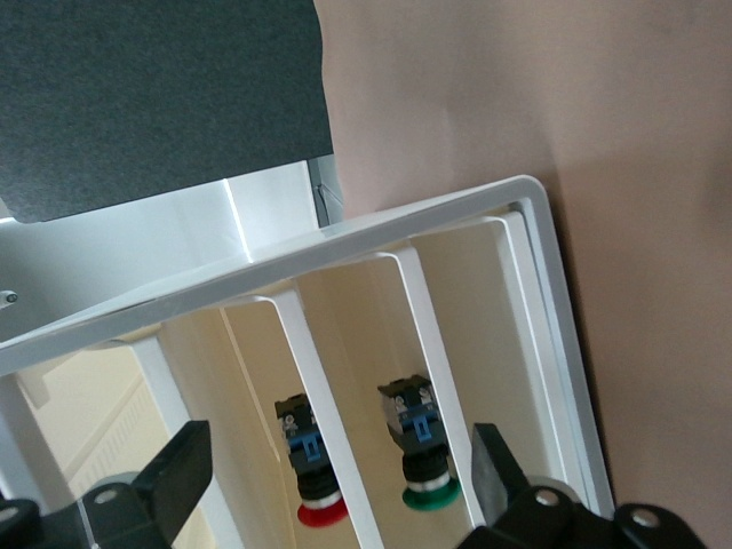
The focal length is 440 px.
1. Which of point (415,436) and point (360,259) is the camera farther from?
Point (415,436).
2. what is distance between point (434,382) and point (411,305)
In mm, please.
46 millimeters.
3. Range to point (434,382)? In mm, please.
246 millimeters.
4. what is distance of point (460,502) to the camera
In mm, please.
292 millimeters.
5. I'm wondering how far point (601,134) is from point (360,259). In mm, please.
132 millimeters.
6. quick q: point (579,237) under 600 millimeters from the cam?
Yes.
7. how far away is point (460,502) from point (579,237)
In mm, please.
186 millimeters.
